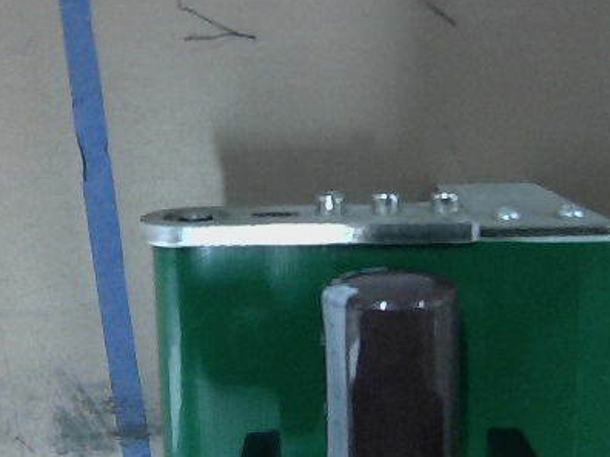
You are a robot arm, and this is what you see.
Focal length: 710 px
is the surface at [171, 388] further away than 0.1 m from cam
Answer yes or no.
Yes.

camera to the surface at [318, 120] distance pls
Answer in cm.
23.5 cm.

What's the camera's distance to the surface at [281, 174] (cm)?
23.9 cm.

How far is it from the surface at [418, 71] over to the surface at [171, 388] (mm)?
126 mm.

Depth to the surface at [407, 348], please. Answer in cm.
16.1 cm.

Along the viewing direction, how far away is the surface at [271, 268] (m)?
0.172 m.

